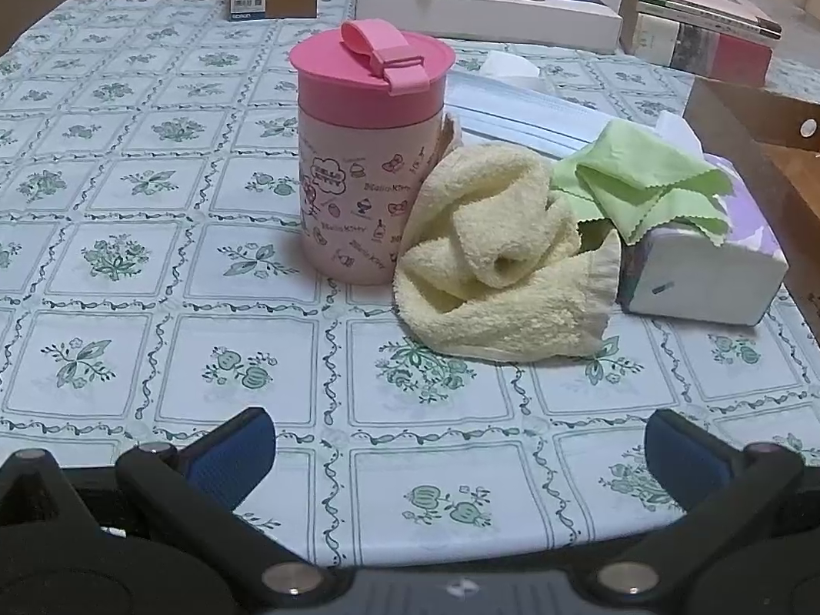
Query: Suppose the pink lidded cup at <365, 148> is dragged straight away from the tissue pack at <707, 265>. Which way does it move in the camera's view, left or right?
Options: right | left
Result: left
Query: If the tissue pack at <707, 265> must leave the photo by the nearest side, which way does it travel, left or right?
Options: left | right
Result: right
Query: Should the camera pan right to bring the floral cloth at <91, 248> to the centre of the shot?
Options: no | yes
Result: no
